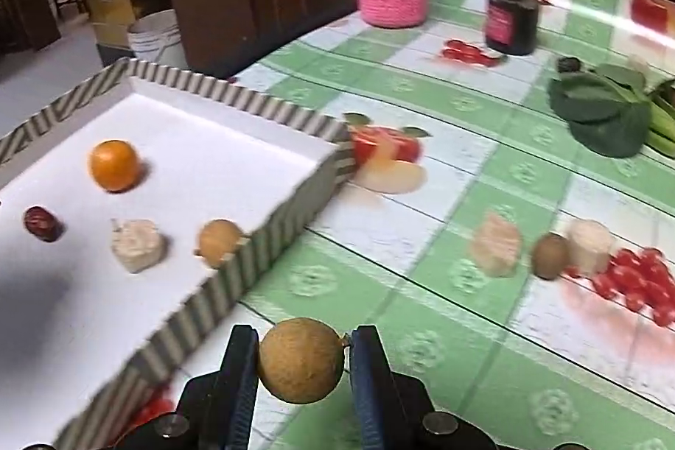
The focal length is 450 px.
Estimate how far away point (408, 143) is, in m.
0.308
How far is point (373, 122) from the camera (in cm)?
33.1
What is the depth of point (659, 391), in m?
0.157
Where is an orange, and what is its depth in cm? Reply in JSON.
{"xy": [114, 166], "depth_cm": 27.3}
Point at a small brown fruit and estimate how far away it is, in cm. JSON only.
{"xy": [303, 359], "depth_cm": 10.8}
